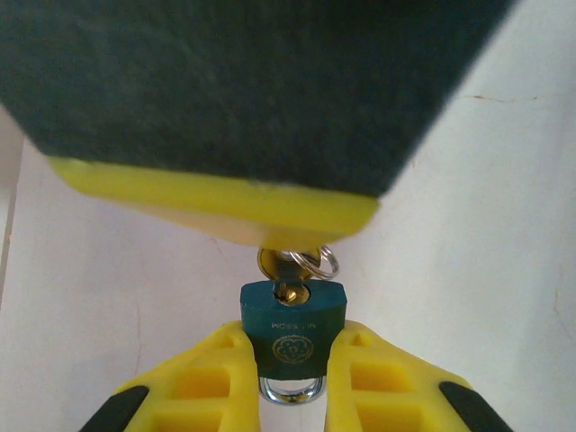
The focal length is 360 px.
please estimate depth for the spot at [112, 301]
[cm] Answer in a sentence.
The spot at [112, 301] lies at roughly 32.7 cm from the camera.

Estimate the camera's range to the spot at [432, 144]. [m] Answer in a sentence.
The spot at [432, 144] sits 0.182 m from the camera.

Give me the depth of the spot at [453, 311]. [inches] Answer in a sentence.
Measured from the camera, the spot at [453, 311] is 6.8 in away.

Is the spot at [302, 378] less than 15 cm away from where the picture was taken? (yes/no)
yes

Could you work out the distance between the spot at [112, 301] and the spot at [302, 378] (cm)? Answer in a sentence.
The spot at [112, 301] and the spot at [302, 378] are 29.7 cm apart.

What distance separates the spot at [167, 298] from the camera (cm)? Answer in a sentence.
Measured from the camera, the spot at [167, 298] is 28.6 cm away.

